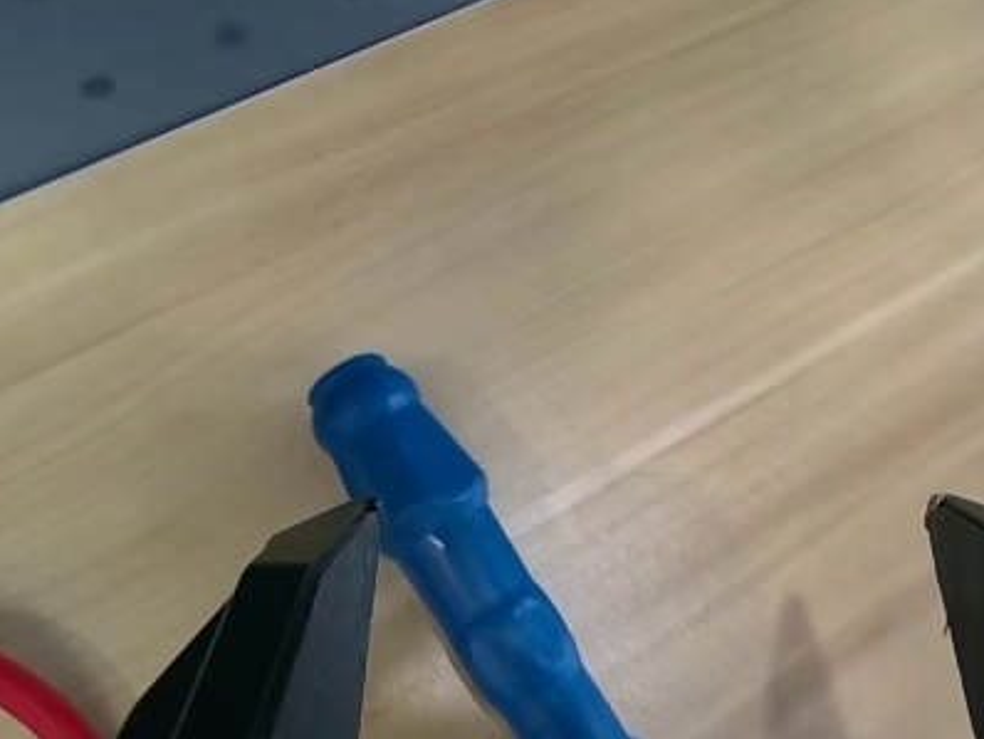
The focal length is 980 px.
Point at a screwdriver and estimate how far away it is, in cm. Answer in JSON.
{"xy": [396, 456], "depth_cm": 16.9}
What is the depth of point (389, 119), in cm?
19.8
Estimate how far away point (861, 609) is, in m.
0.182
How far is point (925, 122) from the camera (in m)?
0.208
